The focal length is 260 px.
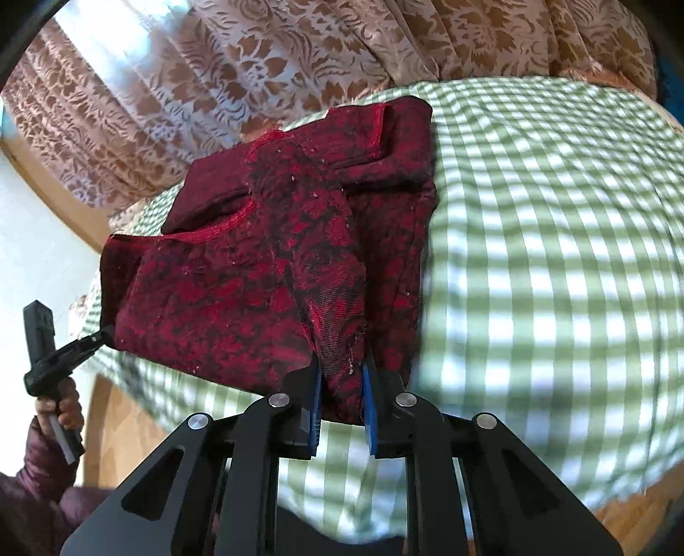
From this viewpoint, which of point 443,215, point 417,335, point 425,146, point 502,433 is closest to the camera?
point 502,433

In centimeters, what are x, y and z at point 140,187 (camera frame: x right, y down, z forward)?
(-72.1, -35.1, 68.9)

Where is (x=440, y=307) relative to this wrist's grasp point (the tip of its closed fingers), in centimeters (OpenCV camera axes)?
(5.5, -2.4, 1.5)

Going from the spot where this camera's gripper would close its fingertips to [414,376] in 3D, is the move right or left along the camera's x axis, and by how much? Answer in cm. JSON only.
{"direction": "right", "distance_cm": 3.8}

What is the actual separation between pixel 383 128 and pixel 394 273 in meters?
0.186

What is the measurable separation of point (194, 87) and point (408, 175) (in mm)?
552

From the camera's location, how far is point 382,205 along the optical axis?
208 millimetres

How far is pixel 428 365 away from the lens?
0.133 m

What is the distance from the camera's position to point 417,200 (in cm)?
20.3

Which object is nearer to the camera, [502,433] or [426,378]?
[502,433]

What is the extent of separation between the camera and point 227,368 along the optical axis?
16.3 cm

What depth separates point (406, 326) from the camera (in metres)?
0.143

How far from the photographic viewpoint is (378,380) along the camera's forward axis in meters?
0.088

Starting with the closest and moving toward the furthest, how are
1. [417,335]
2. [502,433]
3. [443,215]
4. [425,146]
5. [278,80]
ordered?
[502,433] < [417,335] < [443,215] < [425,146] < [278,80]

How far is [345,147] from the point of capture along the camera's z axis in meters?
0.258

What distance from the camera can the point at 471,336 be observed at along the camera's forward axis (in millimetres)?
128

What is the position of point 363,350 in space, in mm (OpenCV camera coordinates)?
(8, 26, 103)

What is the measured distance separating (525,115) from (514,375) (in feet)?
1.065

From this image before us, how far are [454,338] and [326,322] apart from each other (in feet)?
0.243

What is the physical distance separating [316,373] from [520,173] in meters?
0.234

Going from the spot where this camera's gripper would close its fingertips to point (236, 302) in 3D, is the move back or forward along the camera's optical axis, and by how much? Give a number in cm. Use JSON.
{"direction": "forward", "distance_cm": 6.5}

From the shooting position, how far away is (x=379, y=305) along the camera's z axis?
150 mm

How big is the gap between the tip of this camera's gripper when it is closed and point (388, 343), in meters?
0.025

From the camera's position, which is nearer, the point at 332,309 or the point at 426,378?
the point at 332,309

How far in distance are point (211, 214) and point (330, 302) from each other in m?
0.275

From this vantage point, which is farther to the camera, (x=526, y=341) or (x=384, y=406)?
(x=526, y=341)

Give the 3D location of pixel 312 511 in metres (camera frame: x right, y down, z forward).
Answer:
(-0.020, 0.148, 0.125)
